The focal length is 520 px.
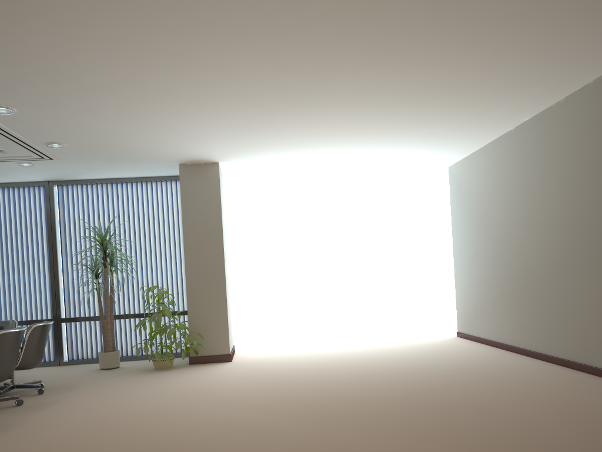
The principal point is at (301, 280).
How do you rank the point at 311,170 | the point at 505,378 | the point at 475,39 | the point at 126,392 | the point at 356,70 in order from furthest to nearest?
the point at 311,170
the point at 126,392
the point at 505,378
the point at 356,70
the point at 475,39

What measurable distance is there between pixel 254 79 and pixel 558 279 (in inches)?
162

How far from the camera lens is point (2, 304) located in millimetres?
8575

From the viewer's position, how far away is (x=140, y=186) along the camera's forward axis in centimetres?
872

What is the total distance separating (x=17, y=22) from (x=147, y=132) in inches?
104

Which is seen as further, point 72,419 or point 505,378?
point 505,378

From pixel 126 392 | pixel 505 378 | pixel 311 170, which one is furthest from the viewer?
pixel 311 170

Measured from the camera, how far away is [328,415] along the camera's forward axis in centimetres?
453

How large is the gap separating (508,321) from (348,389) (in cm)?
312

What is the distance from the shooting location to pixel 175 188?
877cm

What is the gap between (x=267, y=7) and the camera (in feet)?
11.5

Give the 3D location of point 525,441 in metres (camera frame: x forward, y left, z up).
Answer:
(3.57, -1.55, -1.10)

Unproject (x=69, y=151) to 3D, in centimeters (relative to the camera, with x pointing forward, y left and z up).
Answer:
(680, 303, 170)

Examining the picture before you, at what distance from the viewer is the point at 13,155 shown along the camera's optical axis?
6.84 metres

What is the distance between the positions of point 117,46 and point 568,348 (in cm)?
554

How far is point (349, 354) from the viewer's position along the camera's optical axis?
794cm

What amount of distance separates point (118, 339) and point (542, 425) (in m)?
6.87

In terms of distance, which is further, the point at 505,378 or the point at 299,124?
the point at 299,124

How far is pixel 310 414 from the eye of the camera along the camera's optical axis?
4.58 metres

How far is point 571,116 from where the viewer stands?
5656 mm

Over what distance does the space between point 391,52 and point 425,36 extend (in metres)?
0.35

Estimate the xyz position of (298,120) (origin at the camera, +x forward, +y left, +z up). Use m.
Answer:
(6.03, 0.02, 1.87)

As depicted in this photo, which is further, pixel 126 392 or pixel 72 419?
pixel 126 392
